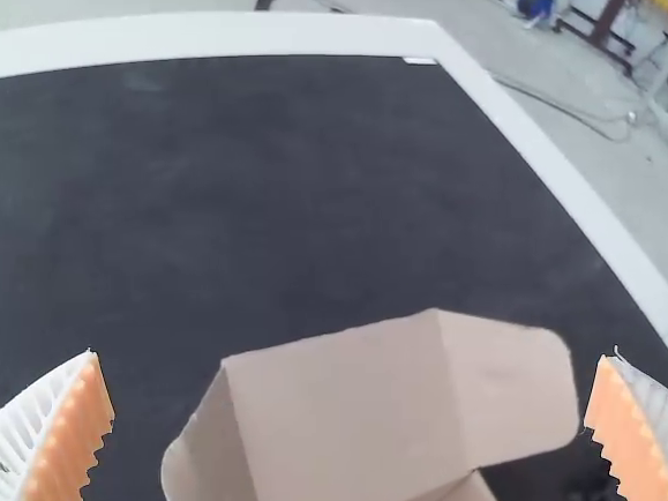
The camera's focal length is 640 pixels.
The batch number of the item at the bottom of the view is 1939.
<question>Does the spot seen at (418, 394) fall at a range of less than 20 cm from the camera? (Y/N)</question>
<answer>N</answer>
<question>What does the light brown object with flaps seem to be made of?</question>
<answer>It seems to be made of cardboard.</answer>
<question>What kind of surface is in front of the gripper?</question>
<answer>A black surface with a white border</answer>
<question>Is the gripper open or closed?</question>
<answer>The gripper is open.</answer>
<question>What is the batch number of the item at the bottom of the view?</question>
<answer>1939</answer>
